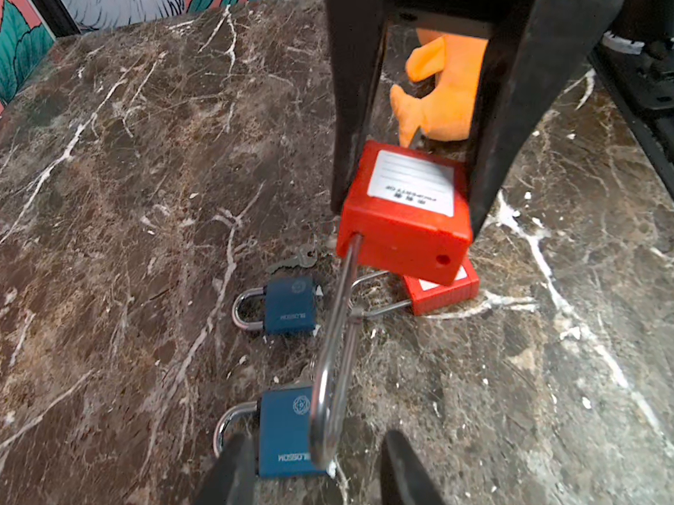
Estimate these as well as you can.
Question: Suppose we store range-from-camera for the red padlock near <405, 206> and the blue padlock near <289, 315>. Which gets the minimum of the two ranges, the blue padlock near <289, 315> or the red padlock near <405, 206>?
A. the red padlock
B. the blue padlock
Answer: A.

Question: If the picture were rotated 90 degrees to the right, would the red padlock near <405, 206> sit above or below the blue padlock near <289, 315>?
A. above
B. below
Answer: B.

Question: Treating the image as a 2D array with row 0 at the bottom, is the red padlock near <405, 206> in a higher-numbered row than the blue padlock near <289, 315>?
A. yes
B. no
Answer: A.

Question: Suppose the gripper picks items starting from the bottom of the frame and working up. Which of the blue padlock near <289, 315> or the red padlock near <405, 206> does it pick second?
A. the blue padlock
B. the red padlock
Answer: B.

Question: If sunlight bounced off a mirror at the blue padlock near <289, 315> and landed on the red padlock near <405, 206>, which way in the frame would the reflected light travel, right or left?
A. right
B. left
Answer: A.

